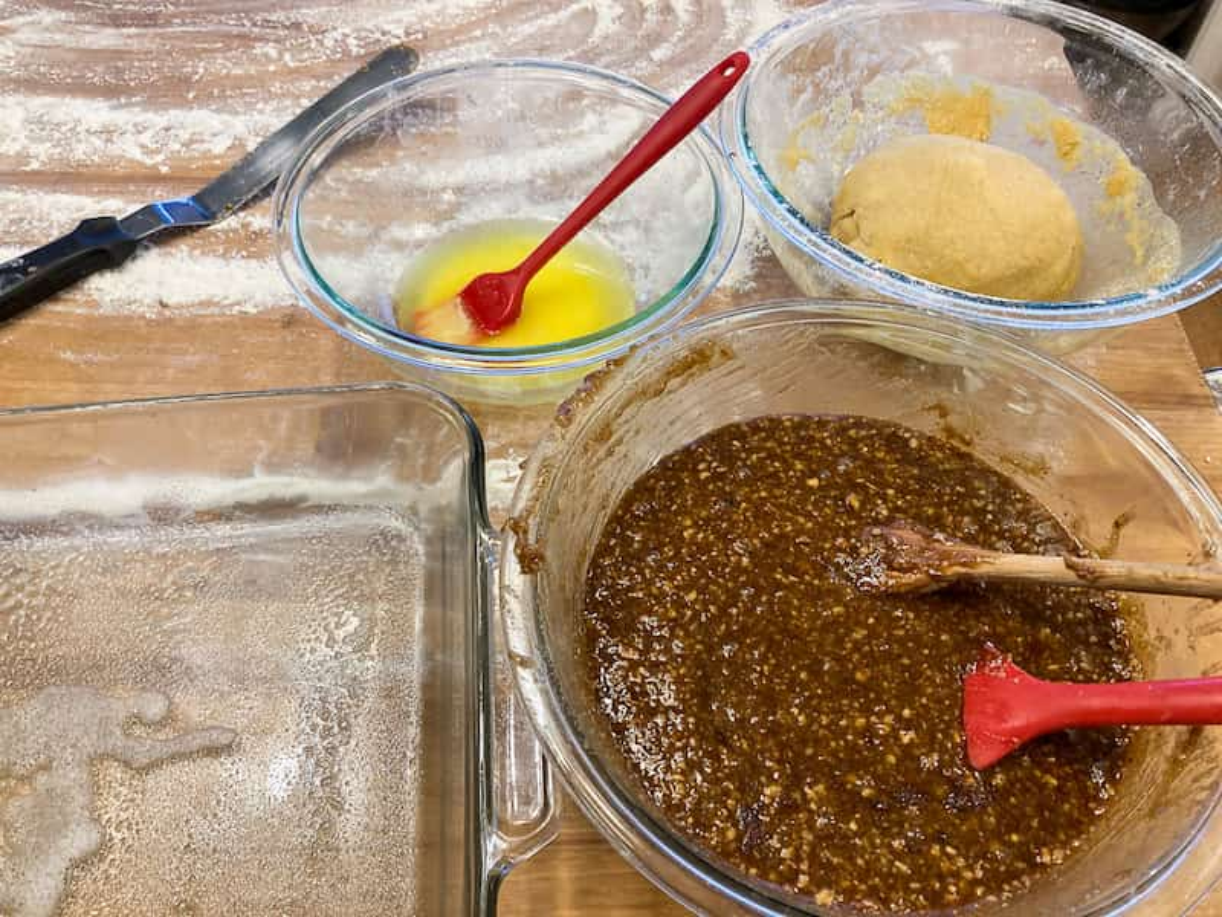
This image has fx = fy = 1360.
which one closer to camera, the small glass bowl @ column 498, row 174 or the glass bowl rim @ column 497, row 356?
glass bowl rim
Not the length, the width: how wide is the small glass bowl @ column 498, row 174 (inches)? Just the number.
8.9
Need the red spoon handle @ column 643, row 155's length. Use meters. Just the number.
0.136
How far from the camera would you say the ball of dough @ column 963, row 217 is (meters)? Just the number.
0.619
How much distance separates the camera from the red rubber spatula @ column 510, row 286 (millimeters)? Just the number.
614
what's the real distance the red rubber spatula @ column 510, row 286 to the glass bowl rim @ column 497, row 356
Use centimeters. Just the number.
6.5
